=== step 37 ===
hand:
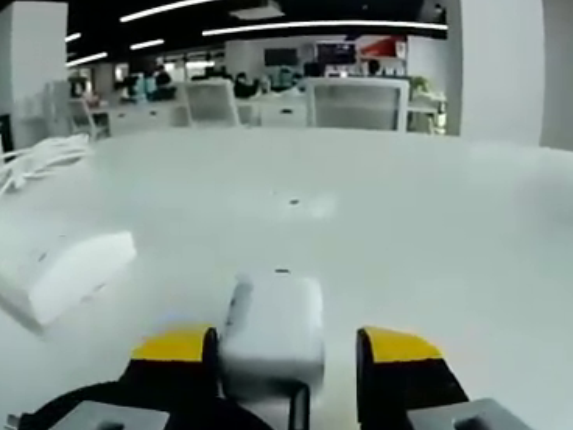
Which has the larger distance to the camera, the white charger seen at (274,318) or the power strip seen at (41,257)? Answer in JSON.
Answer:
{"answer": "power strip"}
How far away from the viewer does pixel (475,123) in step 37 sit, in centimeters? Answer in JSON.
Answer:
{"answer_cm": 215}
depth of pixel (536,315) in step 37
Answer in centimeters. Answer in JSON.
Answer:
{"answer_cm": 15}
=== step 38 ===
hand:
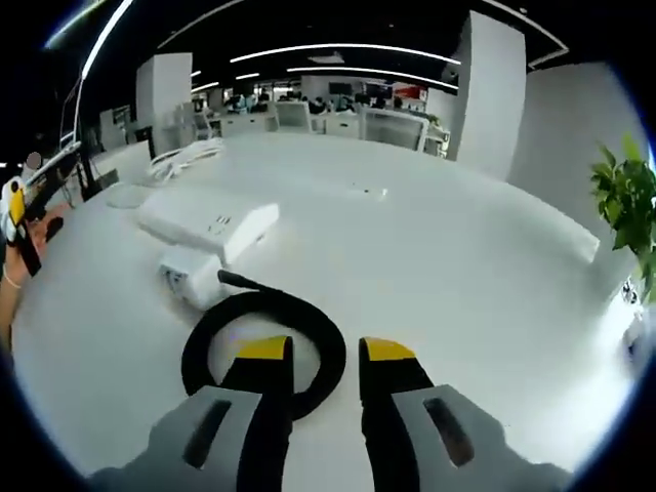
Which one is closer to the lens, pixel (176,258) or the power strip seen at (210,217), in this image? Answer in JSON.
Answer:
{"answer": "pixel (176,258)"}
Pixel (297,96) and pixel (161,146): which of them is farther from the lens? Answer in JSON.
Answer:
{"answer": "pixel (297,96)"}
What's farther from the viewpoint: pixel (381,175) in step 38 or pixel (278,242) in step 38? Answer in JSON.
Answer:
{"answer": "pixel (381,175) in step 38"}
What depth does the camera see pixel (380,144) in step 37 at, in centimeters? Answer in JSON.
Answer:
{"answer_cm": 68}
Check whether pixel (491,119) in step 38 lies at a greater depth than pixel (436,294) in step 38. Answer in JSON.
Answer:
{"answer": true}
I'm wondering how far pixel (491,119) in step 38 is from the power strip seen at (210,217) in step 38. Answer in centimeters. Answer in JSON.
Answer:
{"answer_cm": 261}
